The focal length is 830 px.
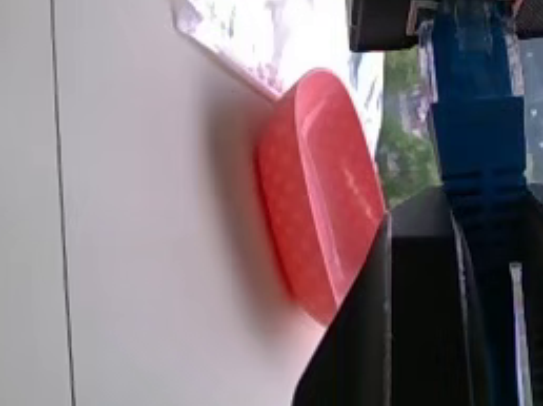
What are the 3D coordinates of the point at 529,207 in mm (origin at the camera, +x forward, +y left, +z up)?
(91, -29, 0)

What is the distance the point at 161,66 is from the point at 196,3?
0.060 m

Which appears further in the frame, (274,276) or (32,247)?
(274,276)

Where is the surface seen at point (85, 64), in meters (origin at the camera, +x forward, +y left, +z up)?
(0.333, 0.072, 0.055)

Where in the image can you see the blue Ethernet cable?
(476,110)

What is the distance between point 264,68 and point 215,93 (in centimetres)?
5.4

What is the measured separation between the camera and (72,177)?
0.307m

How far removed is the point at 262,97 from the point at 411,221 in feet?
1.427

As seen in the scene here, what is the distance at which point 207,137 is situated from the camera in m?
0.430

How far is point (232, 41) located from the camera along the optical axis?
1.539ft

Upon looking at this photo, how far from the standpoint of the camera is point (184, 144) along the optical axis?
0.406m

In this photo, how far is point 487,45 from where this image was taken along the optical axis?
0.311 ft

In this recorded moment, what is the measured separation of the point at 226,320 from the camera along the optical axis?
40.9cm

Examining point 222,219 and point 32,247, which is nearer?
point 32,247

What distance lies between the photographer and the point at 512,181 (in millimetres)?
93

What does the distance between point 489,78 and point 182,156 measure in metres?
0.314

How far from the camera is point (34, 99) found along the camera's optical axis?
0.294 m
